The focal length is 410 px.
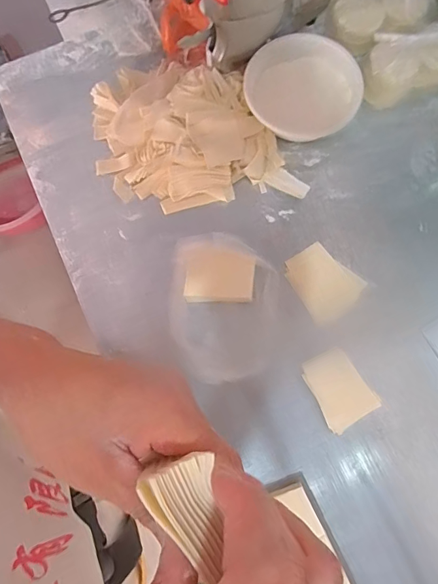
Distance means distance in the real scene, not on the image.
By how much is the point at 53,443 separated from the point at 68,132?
68.1 centimetres

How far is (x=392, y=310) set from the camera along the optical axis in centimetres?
65.6

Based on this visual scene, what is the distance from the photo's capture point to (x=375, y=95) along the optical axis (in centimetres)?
74.5

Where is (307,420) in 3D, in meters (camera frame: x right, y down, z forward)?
(0.136, 0.198, 0.635)

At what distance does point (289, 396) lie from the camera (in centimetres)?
63.7

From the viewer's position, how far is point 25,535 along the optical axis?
276 mm

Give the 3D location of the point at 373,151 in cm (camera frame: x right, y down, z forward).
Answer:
(27.5, -24.9, 73.4)

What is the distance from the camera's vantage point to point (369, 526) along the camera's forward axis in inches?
23.91

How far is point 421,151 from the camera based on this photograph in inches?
28.82

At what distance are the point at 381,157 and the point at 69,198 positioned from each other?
554 millimetres

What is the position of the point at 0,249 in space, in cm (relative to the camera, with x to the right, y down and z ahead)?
(-85.3, -16.5, 161.0)

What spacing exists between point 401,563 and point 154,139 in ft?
2.513

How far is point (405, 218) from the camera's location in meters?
0.707

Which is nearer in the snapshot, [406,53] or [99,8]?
[406,53]

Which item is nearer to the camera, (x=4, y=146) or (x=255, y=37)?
(x=255, y=37)

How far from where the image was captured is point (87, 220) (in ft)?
2.321

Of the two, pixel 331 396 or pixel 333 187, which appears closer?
pixel 331 396

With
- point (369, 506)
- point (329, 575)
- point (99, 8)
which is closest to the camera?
point (329, 575)

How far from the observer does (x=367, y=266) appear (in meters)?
0.685

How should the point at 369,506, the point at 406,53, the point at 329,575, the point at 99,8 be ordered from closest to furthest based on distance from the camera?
the point at 329,575 → the point at 369,506 → the point at 406,53 → the point at 99,8

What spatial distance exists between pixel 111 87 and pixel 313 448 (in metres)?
0.717

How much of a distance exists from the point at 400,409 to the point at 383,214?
321mm

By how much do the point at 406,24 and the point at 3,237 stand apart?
1472 millimetres
